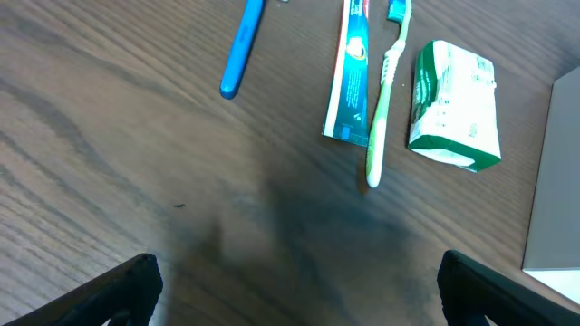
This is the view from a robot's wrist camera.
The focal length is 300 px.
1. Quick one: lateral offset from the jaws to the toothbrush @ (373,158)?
Right by 5.4 cm.
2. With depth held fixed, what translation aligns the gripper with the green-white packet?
Right by 10.4 cm and up by 1.2 cm.
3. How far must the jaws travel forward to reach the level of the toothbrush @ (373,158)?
10.4 cm.
